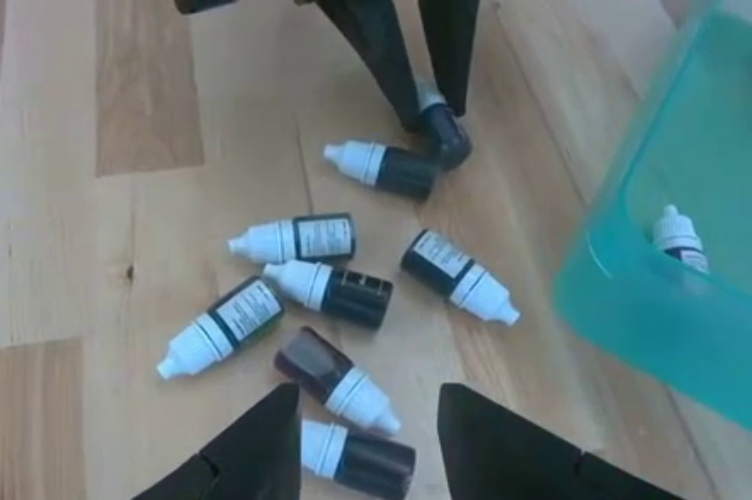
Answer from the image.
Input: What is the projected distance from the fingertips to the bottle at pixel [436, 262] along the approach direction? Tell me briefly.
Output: About 10.5 cm.
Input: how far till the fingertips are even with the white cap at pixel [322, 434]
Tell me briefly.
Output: Roughly 5.9 cm.
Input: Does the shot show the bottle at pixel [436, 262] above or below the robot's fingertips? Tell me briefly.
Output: The bottle at pixel [436, 262] appears above the robot's fingertips in the shot.
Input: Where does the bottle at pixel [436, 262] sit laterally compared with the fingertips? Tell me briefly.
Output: 3.4 cm to the right, roughly.
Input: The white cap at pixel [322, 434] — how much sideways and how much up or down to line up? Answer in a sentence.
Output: Move 0.9 cm to the left and 4.6 cm down to align with the white cap at pixel [322, 434].
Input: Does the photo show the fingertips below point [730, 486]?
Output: No.
